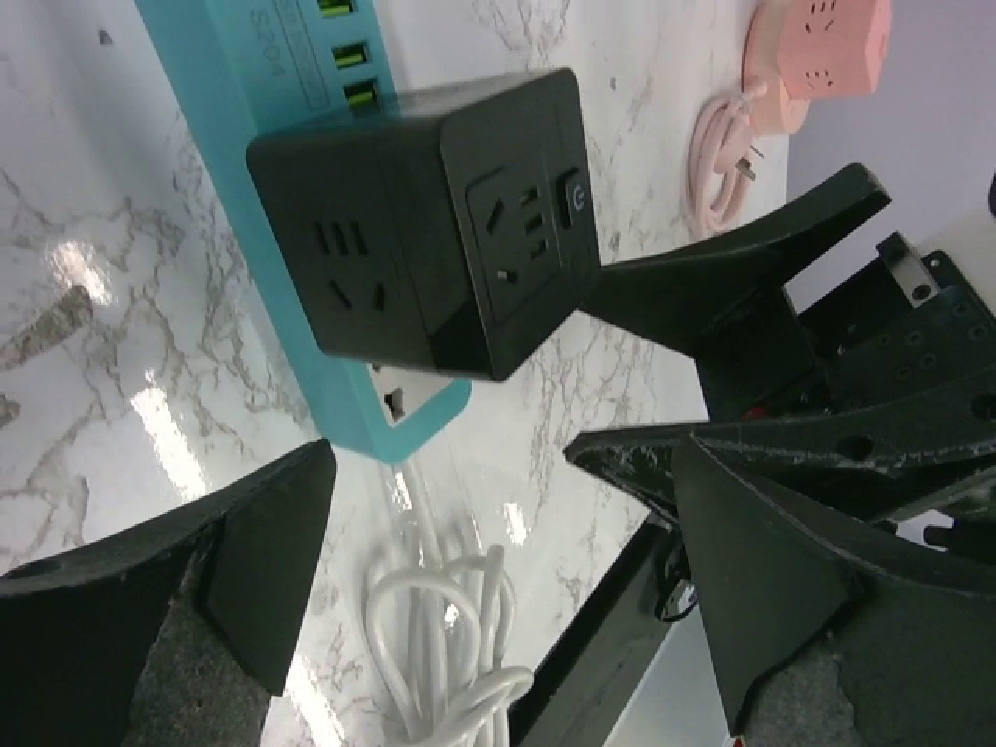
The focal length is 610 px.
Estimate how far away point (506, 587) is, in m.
0.285
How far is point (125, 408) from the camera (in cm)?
16.3
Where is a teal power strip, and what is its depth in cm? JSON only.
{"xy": [254, 66], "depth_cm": 14.3}
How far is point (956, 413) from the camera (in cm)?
15.9
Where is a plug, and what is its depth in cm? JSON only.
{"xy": [430, 213], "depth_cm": 12.0}
